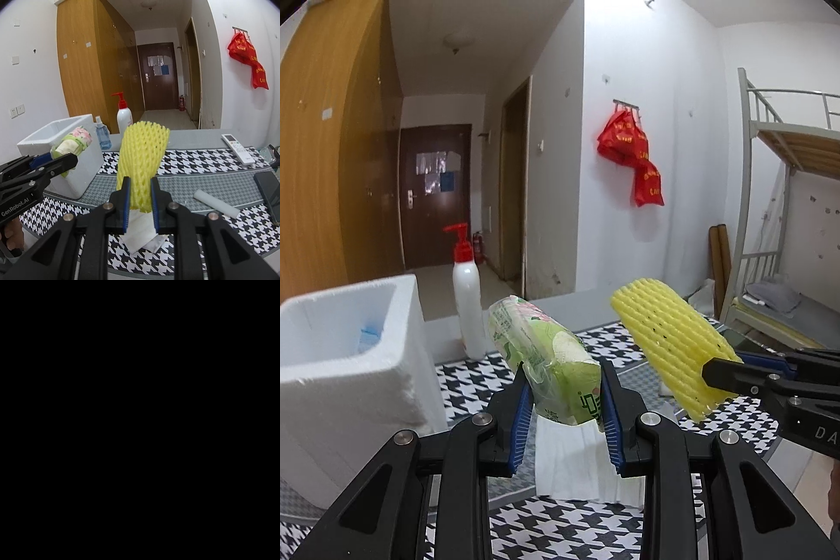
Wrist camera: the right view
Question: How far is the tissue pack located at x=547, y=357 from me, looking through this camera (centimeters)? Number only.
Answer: 10.5

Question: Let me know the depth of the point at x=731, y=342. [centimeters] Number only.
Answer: 40.1

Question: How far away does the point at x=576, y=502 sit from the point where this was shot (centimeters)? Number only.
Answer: 17.1

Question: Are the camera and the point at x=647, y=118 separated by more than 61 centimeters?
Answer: Yes.

